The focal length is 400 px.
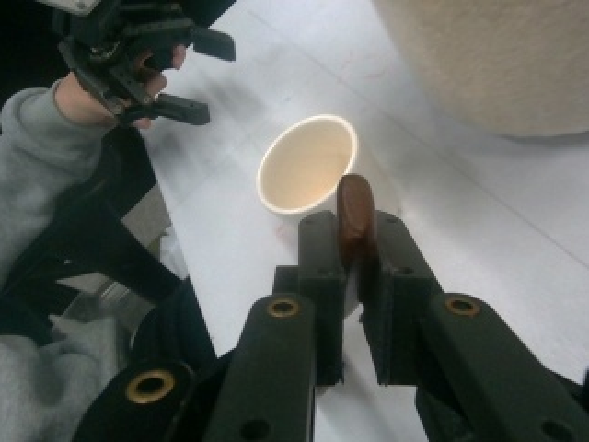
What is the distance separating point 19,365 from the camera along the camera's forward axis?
36.7 centimetres

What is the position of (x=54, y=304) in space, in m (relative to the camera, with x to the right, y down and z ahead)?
(-0.797, 0.278, 1.359)

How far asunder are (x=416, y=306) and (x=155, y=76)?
0.39m

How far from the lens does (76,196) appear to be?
0.46 m

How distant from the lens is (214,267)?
0.32 m

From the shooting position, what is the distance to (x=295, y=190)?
24.8 centimetres

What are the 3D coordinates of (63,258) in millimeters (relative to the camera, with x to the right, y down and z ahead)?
(-285, 47, 506)

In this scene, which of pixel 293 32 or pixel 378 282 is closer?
pixel 378 282

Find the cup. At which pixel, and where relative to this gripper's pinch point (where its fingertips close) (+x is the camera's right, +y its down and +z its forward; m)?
(306,166), offset (-0.006, -0.040, 0.135)

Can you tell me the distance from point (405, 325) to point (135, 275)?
55.1 centimetres

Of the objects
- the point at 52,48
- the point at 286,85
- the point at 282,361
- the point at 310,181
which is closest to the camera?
the point at 282,361

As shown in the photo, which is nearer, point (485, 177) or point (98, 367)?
point (485, 177)

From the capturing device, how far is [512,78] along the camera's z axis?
0.17m

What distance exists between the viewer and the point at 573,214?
0.628 feet

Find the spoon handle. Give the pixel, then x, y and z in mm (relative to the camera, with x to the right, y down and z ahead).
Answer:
(354, 207), at (14, -3, 91)

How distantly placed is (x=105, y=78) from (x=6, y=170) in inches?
7.18

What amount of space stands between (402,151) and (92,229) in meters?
0.40

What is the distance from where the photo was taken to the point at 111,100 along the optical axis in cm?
32.8

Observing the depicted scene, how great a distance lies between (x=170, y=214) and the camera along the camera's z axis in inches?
15.35
